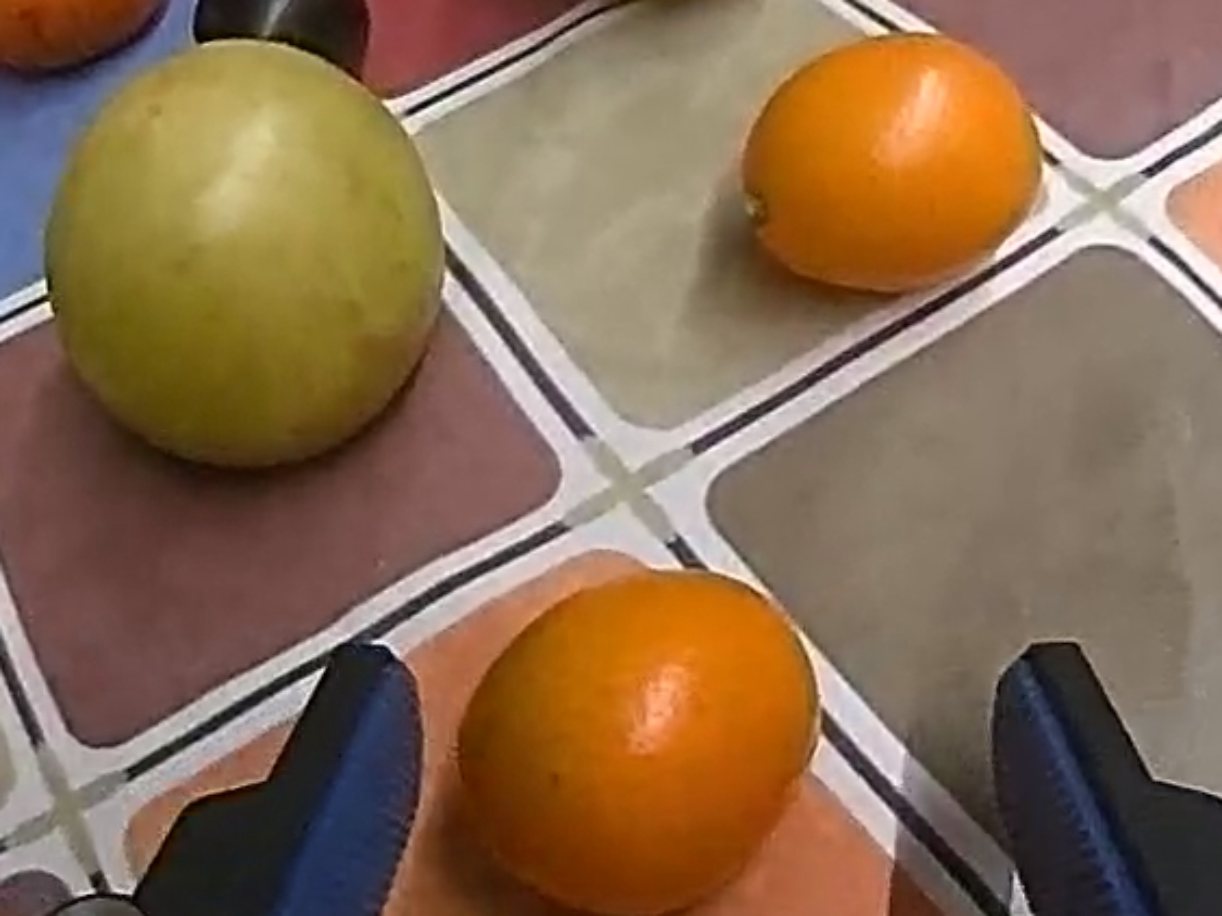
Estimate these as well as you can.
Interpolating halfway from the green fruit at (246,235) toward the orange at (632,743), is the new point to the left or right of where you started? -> right
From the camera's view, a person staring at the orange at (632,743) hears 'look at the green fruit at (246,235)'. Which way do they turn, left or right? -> left
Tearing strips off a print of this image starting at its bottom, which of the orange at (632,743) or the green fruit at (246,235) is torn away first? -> the orange
